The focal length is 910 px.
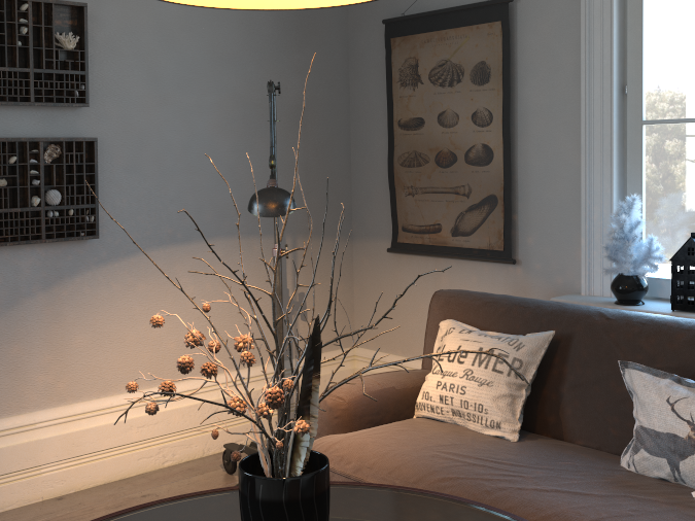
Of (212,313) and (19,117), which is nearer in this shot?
(19,117)

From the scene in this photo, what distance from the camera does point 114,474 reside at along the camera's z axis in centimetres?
392

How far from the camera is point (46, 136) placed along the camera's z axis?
365cm

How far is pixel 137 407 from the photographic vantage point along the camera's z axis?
3.99 m

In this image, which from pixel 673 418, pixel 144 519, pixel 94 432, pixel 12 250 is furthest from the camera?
pixel 94 432

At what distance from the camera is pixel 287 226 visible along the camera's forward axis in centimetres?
448

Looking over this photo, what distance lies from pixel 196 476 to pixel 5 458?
781 millimetres

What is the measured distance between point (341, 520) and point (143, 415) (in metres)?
2.00

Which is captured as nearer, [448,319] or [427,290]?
[448,319]

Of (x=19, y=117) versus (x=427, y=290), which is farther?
(x=427, y=290)

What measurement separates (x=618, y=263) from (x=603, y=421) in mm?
760

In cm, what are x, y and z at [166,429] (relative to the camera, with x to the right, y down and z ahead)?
(-80, 74, 406)

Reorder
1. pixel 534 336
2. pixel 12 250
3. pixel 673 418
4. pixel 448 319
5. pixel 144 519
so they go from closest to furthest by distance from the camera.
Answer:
pixel 144 519 → pixel 673 418 → pixel 534 336 → pixel 448 319 → pixel 12 250

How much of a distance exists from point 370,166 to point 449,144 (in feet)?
1.94

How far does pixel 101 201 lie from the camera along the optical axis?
12.6ft

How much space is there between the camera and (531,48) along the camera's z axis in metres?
3.79

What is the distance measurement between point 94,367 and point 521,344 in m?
1.84

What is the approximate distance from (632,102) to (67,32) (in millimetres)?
2255

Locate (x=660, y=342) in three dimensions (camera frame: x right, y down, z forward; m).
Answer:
(0.96, 0.25, 2.80)

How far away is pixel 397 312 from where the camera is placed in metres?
4.55

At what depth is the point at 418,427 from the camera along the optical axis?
10.1ft

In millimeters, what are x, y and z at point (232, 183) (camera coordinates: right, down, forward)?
(-536, -357, 4244)

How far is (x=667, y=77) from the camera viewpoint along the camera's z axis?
3.39 m
